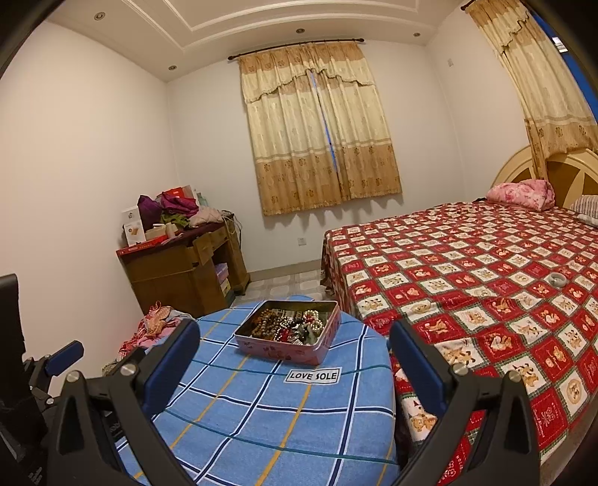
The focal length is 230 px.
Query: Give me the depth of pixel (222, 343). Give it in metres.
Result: 0.52 m
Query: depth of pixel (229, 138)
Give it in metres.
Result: 2.18 m
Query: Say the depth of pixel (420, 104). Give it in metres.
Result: 1.94 m
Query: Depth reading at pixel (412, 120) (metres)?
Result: 2.01 m
